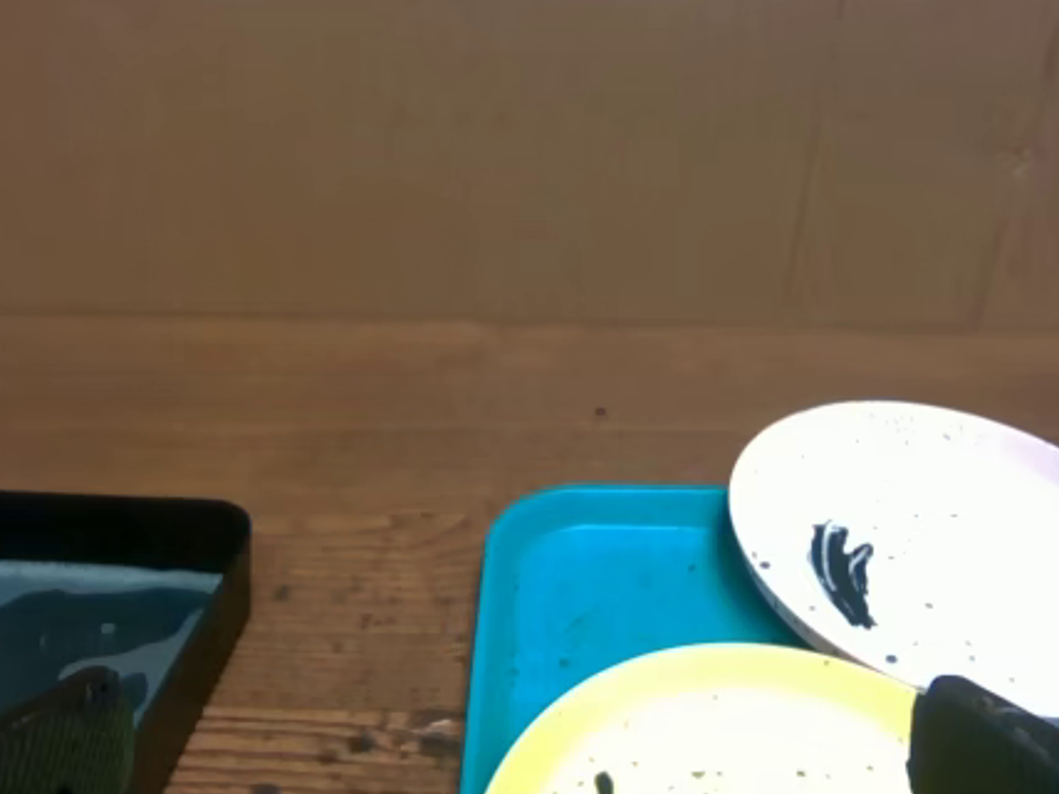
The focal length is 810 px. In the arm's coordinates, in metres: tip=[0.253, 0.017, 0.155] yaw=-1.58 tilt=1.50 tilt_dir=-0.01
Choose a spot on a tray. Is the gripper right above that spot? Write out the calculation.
Tray: at (614, 577)
Where the gripper would land: below the image
Error right in the image ≈ 0.043 m
Error up in the image ≈ 0.212 m
Image right, in the arm's axes = (cos(yaw), sin(yaw)) = (cos(-1.58), sin(-1.58)) = (-0.009, -1.000)
Image up, in the arm's axes = (-sin(yaw), cos(yaw)) = (1.000, -0.009)
Move = error right × image right + error up × image up = 0.043 × (-0.009, -1.000) + 0.212 × (1.000, -0.009) = (0.212, -0.045) m
Goal = tip + move = (0.253, 0.017) + (0.212, -0.045) = (0.465, -0.028) m
Length of the move = √(0.212² + (-0.045)²) = 0.217 m
Lined up (within 0.02 m)? 0.217 ≥ 0.02, so no
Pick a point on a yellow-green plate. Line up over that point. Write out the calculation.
Yellow-green plate: at (721, 755)
Where the gripper would land: below the image
Error right in the image ≈ 0.070 m
Error up in the image ≈ 0.116 m
Image right, in the arm's axes = (cos(yaw), sin(yaw)) = (cos(-1.58), sin(-1.58)) = (-0.009, -1.000)
Image up, in the arm's axes = (-sin(yaw), cos(yaw)) = (1.000, -0.009)
Move = error right × image right + error up × image up = 0.070 × (-0.009, -1.000) + 0.116 × (1.000, -0.009) = (0.115, -0.071) m
Goal = tip + move = (0.253, 0.017) + (0.115, -0.071) = (0.368, -0.054) m
Length of the move = √(0.115² + (-0.071)²) = 0.135 m
Already lined up (within 0.02 m)? 0.135 ≥ 0.02, so no
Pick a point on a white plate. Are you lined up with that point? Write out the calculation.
White plate: at (1033, 597)
Where the gripper would land: below the image
Error right in the image ≈ 0.219 m
Error up in the image ≈ 0.195 m
Image right, in the arm's axes = (cos(yaw), sin(yaw)) = (cos(-1.58), sin(-1.58)) = (-0.009, -1.000)
Image up, in the arm's axes = (-sin(yaw), cos(yaw)) = (1.000, -0.009)
Move = error right × image right + error up × image up = 0.219 × (-0.009, -1.000) + 0.195 × (1.000, -0.009) = (0.193, -0.221) m
Goal = tip + move = (0.253, 0.017) + (0.193, -0.221) = (0.446, -0.204) m
Length of the move = √(0.193² + (-0.221)²) = 0.293 m
Lined up (within 0.02 m)? 0.293 ≥ 0.02, so no
